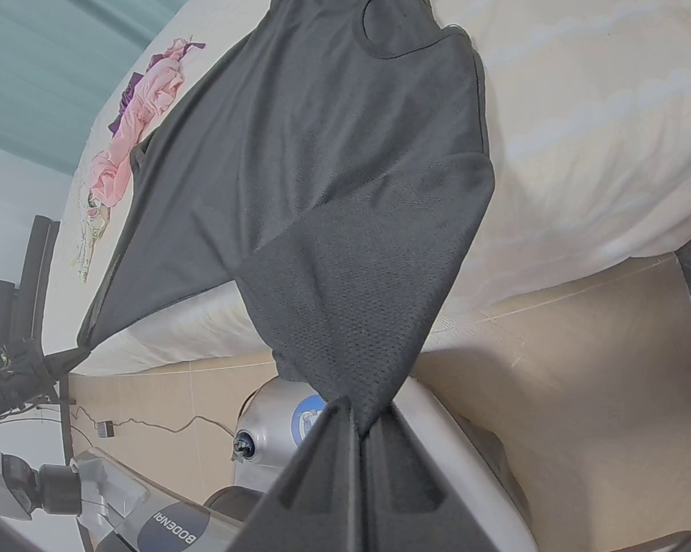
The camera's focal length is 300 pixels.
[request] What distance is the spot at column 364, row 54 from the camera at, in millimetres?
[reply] From the lens, the spot at column 364, row 54 is about 236 millimetres away.
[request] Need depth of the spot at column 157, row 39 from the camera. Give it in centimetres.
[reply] Seen from the camera, the spot at column 157, row 39 lies at a depth of 95.5 centimetres.
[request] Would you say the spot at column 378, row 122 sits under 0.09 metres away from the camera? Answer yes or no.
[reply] No
